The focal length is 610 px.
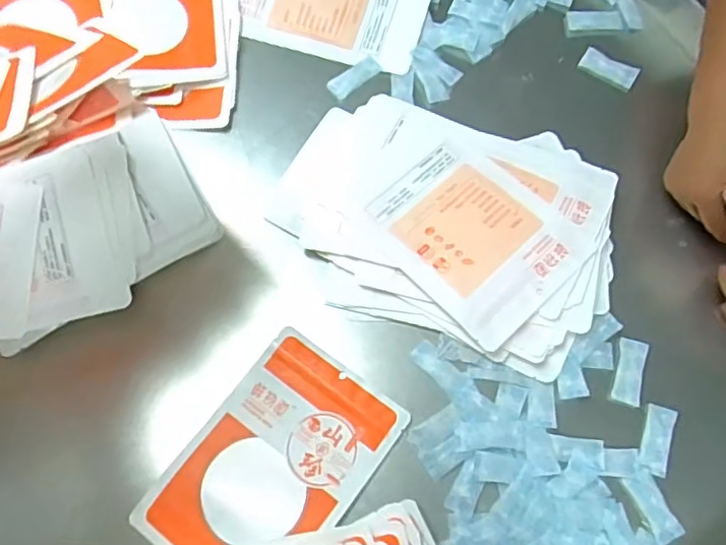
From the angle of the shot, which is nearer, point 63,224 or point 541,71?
point 63,224

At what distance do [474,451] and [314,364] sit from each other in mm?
185

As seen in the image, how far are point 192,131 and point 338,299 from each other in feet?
0.881

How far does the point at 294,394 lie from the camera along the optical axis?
2.094 feet

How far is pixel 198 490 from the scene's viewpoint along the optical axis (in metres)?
0.603

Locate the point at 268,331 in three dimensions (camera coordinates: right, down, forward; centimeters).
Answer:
(-10.1, 6.4, 65.6)

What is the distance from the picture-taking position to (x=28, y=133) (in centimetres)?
38.5

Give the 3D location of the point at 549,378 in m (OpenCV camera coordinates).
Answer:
(0.192, 0.109, 0.631)

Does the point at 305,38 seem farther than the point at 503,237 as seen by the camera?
Yes

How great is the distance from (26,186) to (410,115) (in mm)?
429

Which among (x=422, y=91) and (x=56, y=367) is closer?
(x=56, y=367)

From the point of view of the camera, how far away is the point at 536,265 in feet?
2.087

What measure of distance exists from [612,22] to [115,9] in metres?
0.621

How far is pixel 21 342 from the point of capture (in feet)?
2.033

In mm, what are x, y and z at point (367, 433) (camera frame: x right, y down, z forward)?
(5, 164, 623)

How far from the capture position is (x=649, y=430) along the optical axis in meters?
0.623

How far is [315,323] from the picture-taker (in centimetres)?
66.0

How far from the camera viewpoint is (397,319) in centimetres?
65.2

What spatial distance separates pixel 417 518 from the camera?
0.576 m

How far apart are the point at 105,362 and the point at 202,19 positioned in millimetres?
434

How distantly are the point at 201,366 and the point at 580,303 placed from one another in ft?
1.311
